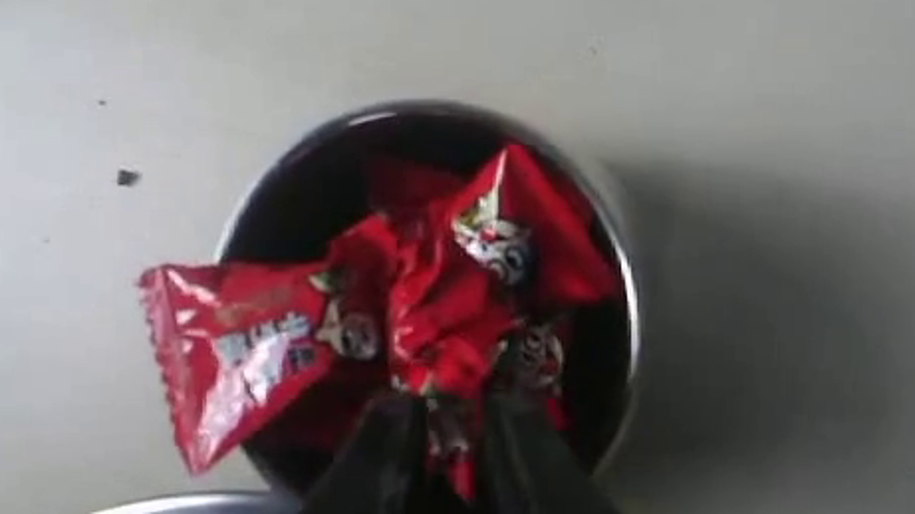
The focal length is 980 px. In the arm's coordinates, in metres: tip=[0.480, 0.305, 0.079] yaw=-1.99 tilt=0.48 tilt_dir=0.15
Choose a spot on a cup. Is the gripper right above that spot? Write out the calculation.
Cup: pixel (620, 262)
Going straight down, the gripper lands at: (564, 363)
Gap right in the image ~ 0.018 m
Gap up in the image ~ 0.023 m
Image right, in the arm's axes = (cos(yaw), sin(yaw)) = (cos(-1.99), sin(-1.99)) = (-0.407, -0.913)
Image up, in the arm's axes = (-sin(yaw), cos(yaw)) = (0.913, -0.407)
Move = gap right * image right + gap up * image up = 0.018 * (-0.407, -0.913) + 0.023 * (0.913, -0.407) = (0.014, -0.026) m
Goal = tip + move = (0.480, 0.305) + (0.014, -0.026) = (0.494, 0.279) m
Length of the move = sqrt(0.014**2 + (-0.026)**2) = 0.030 m
Lined up (within 0.02 m)? 0.030 >= 0.02, so no
